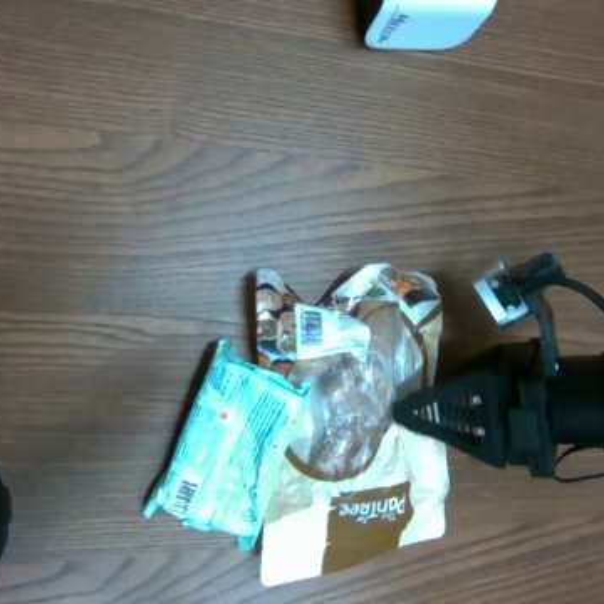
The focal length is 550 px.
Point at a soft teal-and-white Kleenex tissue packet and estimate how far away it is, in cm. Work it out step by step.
Location: (218, 480)
Edges: (198, 529), (268, 371)
Apparent size = √((268 - 198)² + (529 - 371)²) = 173 px
True size ≈ 11.7 cm
Depth = focal length · true size / apparent size = 550 · 11.7 / 173 = 37.2 cm
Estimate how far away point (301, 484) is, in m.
0.377
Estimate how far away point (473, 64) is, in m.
0.443
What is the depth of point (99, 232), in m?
0.363
